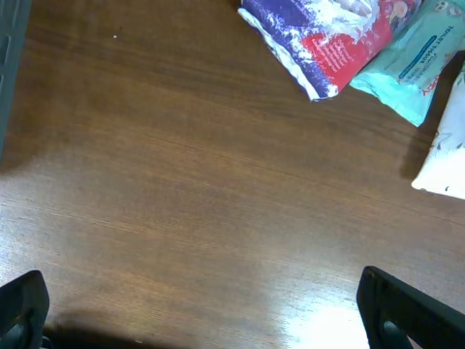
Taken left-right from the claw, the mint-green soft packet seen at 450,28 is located 0.241 m right.
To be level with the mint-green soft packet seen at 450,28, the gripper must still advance 0.267 m.
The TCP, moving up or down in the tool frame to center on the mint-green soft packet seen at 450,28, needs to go 0.067 m up.
